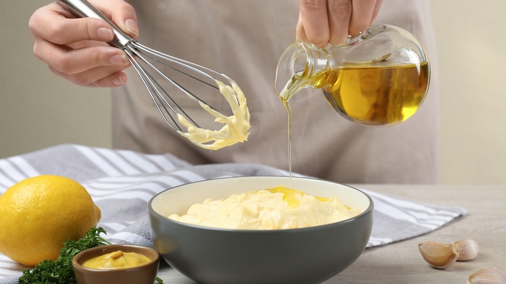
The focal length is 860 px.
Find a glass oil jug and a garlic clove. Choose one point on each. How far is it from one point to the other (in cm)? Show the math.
Glass oil jug: pixel (361, 74), depth ≈ 65.9 cm
Garlic clove: pixel (438, 253), depth ≈ 65.7 cm
Offset across the image ≈ 14.8 cm
Depth offset = 65.9 − 65.7 = 0.2 cm
Straight-line distance = √(offset across the image² + depth offset²) = √(14.8² + 0.2²) = 14.8 cm
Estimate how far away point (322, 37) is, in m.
0.656
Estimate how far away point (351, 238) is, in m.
0.580
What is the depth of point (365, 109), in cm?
67.1
